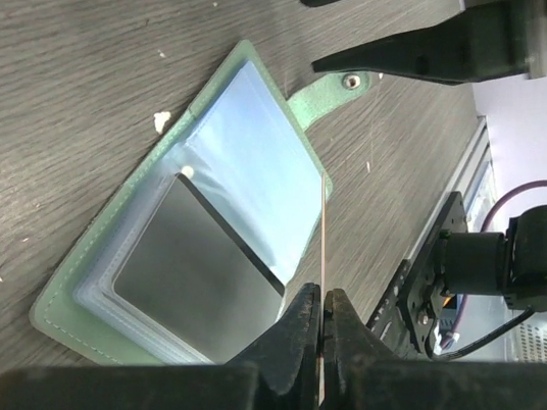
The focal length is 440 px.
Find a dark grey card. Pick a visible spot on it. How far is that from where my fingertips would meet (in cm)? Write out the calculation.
Where the fingertips would meet: at (320, 294), depth ≈ 14.9 cm
Dark grey card: at (196, 282), depth ≈ 18.0 cm
Ahead = object depth - fingertip depth = 18.0 - 14.9 = 3.1 cm
Right of the fingertips ≈ -5.1 cm
Down from the fingertips ≈ -0.1 cm
Straight-line distance = sqrt(ahead^2 + right^2 + down^2) = sqrt(3.1^2 + (-5.1)^2 + (-0.1)^2) = 6.0 cm
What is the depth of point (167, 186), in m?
0.17
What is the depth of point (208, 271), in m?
0.19
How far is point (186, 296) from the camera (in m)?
0.18
